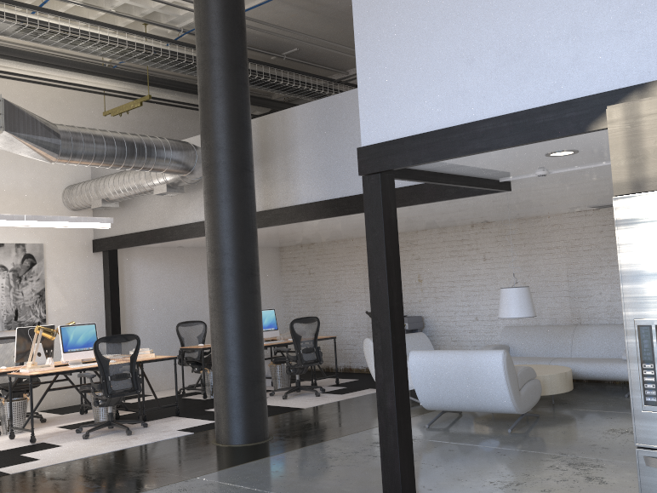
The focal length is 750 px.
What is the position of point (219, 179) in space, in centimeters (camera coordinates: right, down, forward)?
(-107, -66, 741)

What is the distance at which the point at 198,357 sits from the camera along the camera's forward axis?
1180 centimetres

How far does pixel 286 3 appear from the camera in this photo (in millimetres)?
9807

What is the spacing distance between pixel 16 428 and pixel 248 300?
308cm

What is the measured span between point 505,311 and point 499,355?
5.54ft

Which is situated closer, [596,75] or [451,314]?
[596,75]

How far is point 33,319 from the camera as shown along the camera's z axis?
1036 centimetres

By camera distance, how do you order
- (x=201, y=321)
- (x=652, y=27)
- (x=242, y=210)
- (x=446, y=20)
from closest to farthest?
(x=652, y=27), (x=446, y=20), (x=242, y=210), (x=201, y=321)

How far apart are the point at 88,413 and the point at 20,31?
16.0 ft

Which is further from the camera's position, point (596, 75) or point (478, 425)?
point (478, 425)

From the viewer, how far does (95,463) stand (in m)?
6.77

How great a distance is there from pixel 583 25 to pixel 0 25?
6695mm

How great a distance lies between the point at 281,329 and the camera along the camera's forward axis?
1397cm

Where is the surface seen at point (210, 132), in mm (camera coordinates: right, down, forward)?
(-1172, -1134, 7461)

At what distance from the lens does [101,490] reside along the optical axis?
5.78 metres

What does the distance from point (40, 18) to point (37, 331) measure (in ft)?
12.2

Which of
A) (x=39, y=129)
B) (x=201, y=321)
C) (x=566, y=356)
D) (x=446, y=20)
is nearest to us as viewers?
(x=446, y=20)

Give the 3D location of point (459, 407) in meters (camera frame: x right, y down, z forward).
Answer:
(1.29, 1.58, 7.49)

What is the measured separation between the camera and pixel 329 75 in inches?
521

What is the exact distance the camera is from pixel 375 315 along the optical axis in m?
5.09

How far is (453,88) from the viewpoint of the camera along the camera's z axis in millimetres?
4699

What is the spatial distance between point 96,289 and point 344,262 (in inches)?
165

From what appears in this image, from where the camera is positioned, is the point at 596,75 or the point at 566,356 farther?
the point at 566,356
